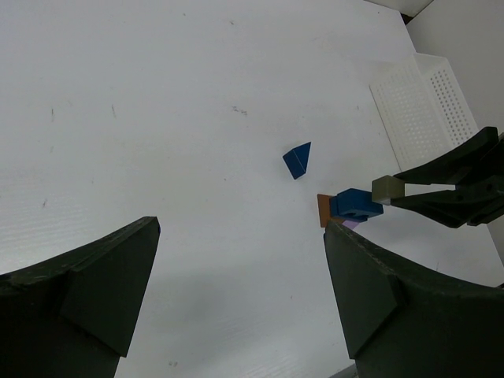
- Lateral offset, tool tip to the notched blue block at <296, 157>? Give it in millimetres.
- right: 68 millimetres
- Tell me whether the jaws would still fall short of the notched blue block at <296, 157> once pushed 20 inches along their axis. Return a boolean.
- false
